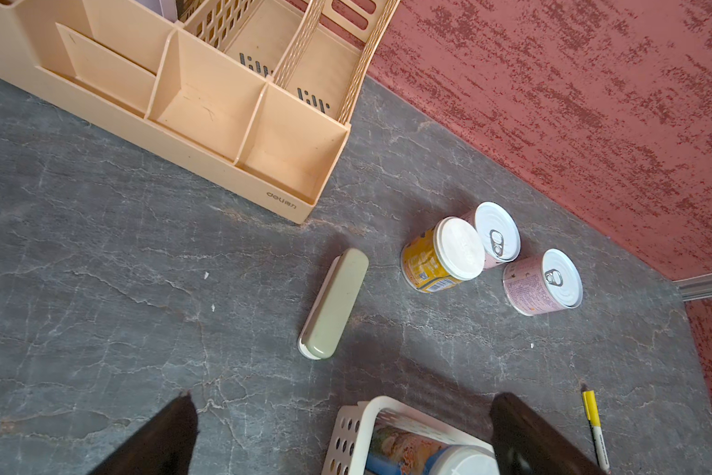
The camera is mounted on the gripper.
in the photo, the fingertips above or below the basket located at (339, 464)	above
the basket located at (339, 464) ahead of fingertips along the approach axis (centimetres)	8
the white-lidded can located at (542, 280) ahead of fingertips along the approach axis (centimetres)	26
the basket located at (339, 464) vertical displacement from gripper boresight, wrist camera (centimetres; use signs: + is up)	-17
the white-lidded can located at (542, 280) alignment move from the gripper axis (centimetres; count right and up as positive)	[26, -14]
